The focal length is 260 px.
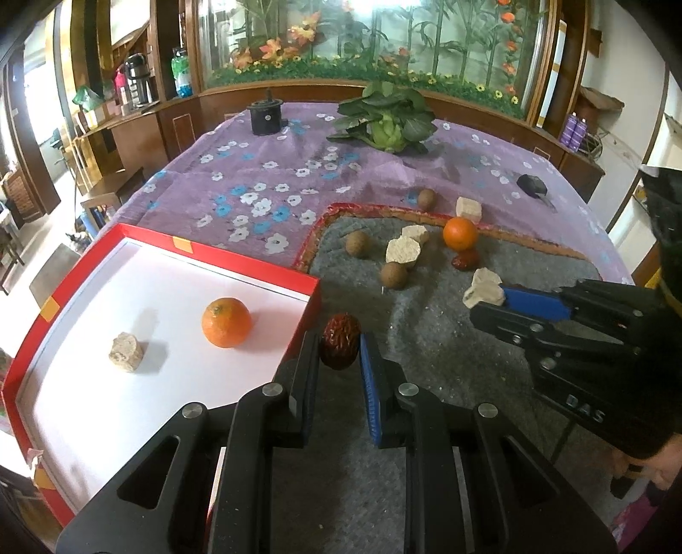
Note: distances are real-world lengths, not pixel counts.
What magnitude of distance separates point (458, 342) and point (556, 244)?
0.233 m

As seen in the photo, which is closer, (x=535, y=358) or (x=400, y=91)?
(x=535, y=358)

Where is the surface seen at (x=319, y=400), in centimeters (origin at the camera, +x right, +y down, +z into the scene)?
(-1.2, 7.6, 15.1)

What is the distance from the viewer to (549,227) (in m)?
0.303

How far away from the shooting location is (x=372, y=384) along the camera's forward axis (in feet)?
0.282

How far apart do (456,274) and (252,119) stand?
452 millimetres

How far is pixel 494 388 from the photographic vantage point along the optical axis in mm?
156

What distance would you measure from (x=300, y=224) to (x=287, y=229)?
15 mm

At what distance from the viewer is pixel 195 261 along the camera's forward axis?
0.215m

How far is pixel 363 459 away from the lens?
127mm

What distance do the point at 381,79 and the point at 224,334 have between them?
1356 millimetres

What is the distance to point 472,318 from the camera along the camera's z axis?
0.148 meters

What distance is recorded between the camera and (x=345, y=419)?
14.3 centimetres

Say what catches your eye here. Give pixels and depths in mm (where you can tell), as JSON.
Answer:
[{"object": "red box", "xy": [307, 298]}, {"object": "dark red date", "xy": [339, 343], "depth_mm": 121}]

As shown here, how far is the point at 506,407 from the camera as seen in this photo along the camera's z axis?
0.147 m

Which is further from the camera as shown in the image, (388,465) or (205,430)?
(388,465)

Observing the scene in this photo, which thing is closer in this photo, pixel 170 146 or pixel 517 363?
pixel 517 363

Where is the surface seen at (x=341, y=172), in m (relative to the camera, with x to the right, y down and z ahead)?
(0.005, -0.143, 0.336)
